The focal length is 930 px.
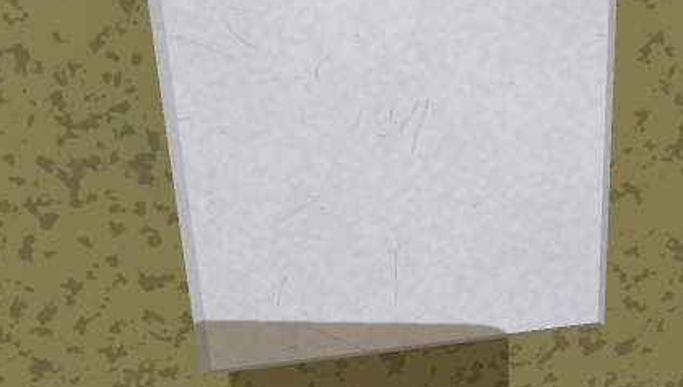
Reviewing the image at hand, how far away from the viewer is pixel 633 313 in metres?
0.137

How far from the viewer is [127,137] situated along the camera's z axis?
0.115 m

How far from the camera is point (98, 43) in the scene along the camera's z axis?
0.110 meters

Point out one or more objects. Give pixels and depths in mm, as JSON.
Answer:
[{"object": "block", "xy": [387, 117], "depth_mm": 79}]

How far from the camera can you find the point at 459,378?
0.449 ft

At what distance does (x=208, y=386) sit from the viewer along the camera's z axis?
13.1 cm

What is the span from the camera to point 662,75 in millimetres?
124
